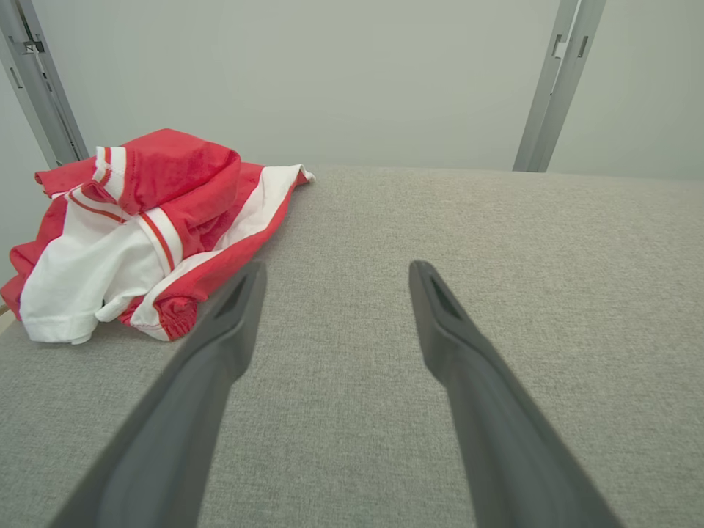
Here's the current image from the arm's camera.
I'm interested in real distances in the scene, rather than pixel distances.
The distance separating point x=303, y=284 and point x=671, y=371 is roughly 250 mm.
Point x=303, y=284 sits 283 mm from the camera.
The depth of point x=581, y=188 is 441 mm.
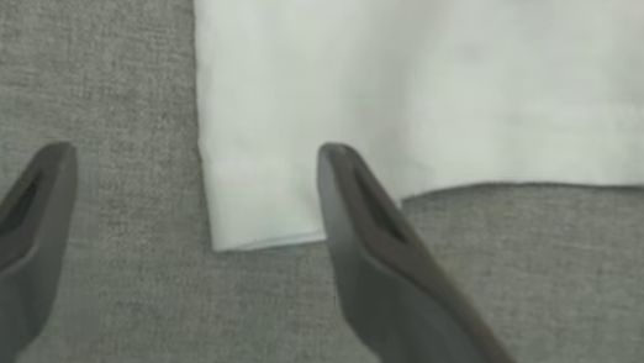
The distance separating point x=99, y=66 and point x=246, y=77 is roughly 32 mm.
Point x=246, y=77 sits 127 mm from the camera.
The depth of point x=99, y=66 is 120 mm.
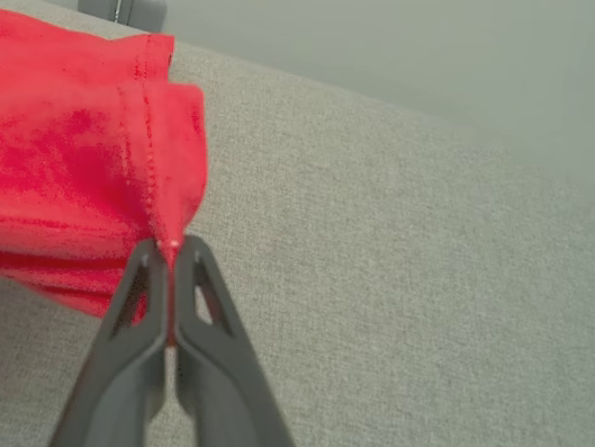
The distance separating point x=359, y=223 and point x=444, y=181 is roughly 90 mm.
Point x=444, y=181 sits 397 mm from the camera.
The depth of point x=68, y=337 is 218 mm.
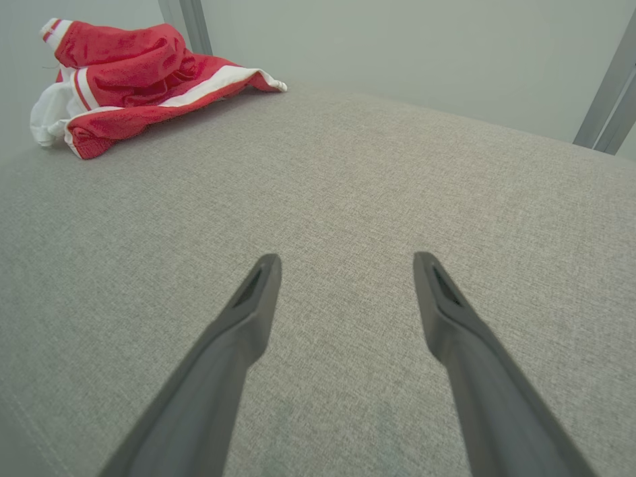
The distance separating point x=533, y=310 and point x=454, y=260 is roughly 54 mm.
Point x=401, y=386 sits 168 mm from the camera.
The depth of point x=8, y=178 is 351 mm.
